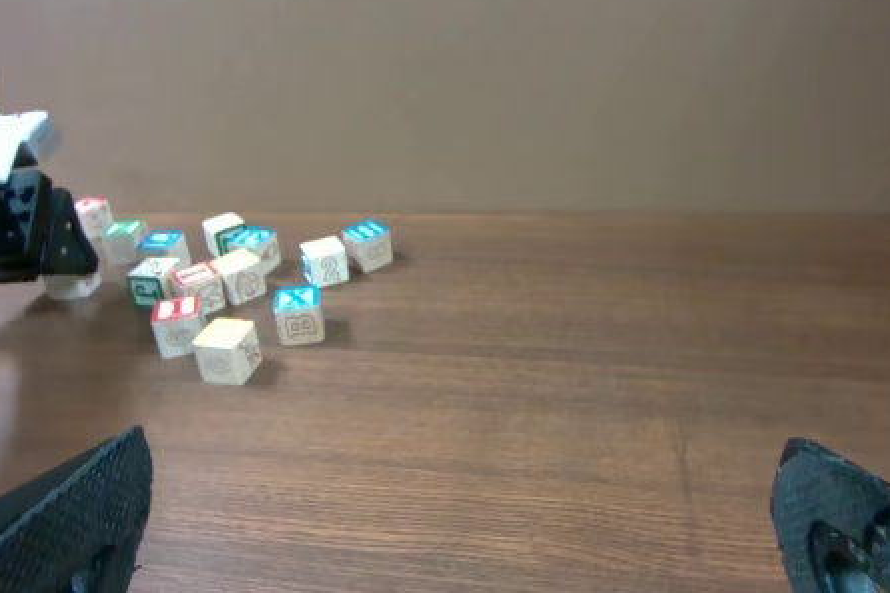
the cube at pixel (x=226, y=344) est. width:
0.04 m.
